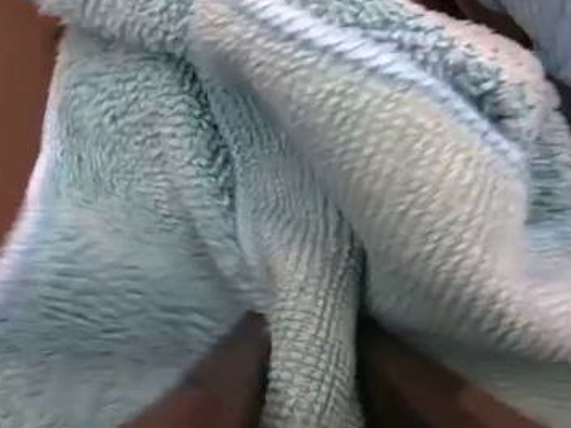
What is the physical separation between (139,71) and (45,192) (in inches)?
1.19

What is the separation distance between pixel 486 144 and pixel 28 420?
0.095 metres

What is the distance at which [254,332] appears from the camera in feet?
0.299

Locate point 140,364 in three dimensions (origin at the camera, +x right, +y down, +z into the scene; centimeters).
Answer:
(-2.8, 2.9, 9.8)

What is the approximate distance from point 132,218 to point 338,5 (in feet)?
0.179

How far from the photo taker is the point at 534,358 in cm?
9.0

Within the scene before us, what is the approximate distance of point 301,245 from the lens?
0.300 feet

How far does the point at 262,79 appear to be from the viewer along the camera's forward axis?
8.8 cm

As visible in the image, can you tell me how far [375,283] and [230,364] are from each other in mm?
29

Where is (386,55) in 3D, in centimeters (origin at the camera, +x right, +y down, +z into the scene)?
(1.6, -2.6, 8.7)

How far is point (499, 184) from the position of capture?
0.086m

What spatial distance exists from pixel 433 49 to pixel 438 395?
5.7 cm

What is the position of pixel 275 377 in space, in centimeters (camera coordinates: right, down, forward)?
(-0.2, 2.7, 8.4)

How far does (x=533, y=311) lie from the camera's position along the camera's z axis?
84mm

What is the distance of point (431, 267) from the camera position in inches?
3.28

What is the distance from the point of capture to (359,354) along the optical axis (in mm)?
91

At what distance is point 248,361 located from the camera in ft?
0.260

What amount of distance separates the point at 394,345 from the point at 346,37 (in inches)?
2.03
